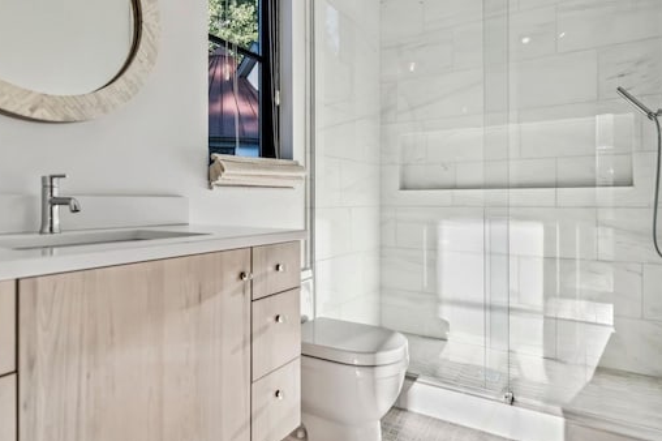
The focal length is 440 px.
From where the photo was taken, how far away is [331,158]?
2.39 metres

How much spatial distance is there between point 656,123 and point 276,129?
5.49 ft

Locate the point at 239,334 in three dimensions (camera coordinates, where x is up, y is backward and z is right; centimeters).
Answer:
(-28, -109, -23)

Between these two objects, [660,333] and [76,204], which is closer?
[76,204]

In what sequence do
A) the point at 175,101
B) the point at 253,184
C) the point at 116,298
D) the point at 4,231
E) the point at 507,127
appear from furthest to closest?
the point at 507,127, the point at 253,184, the point at 175,101, the point at 4,231, the point at 116,298

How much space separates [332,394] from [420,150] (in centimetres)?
145

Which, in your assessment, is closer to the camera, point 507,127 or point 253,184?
point 253,184

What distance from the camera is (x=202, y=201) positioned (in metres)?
1.60

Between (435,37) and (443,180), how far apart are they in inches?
32.2

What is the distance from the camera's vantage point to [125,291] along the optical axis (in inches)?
31.8

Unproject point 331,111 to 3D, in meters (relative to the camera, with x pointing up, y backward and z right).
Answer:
(0.60, -2.40, 0.00)

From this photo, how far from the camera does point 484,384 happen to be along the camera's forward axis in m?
2.08

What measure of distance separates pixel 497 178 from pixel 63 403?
2.06 metres

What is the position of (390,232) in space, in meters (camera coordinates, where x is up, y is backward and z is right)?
(-0.07, -2.59, 0.34)

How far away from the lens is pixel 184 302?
93 centimetres

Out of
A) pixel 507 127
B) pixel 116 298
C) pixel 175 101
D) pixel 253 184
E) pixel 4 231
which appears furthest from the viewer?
pixel 507 127

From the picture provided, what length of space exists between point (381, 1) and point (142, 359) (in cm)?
242

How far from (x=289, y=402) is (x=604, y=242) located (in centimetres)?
163

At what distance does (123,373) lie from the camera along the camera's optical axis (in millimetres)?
805

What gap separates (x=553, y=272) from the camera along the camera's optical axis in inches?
85.5

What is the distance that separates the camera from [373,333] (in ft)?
6.00

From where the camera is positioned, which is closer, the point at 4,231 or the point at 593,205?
the point at 4,231

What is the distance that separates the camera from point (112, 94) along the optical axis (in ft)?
4.07
